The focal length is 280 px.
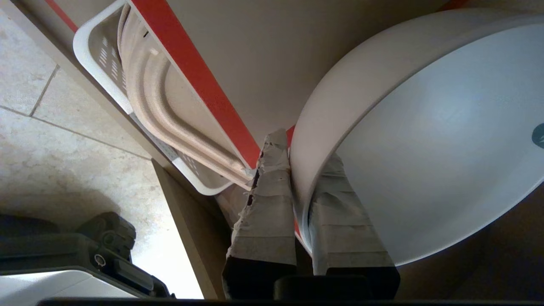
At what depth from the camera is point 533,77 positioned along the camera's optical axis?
0.121 metres

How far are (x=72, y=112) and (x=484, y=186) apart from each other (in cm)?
62.5

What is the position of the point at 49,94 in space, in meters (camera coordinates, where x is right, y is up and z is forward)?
(-0.399, 0.110, 0.487)

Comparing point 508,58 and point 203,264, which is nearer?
point 508,58

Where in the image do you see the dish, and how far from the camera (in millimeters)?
(424,148), 165 millimeters

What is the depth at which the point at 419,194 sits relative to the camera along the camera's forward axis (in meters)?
0.175

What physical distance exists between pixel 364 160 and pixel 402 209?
0.138ft

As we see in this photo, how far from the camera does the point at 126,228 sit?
25.85 inches

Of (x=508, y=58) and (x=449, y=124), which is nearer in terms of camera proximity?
(x=508, y=58)

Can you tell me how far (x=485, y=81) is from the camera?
13.4 centimetres

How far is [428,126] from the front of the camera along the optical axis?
0.161 metres

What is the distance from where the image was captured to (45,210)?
0.570 meters

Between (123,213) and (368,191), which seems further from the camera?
(123,213)

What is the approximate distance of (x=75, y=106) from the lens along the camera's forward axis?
0.514 m

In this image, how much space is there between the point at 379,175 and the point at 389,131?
2.9 cm

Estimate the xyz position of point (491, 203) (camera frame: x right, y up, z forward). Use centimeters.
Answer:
(13.2, -2.9, 16.3)

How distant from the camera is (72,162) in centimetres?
55.6

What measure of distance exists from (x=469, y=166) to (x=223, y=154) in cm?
18.2
